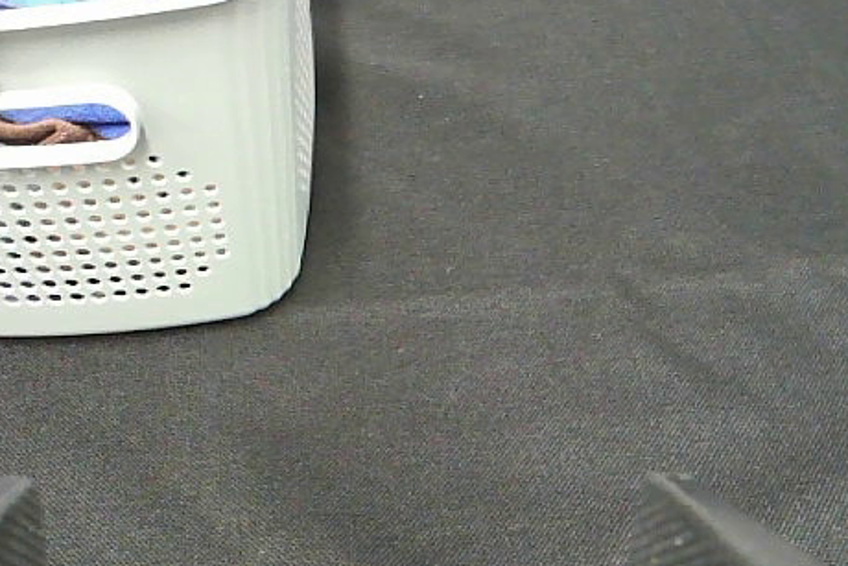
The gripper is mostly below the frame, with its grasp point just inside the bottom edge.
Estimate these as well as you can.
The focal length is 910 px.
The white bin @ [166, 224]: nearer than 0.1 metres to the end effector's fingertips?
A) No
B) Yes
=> A
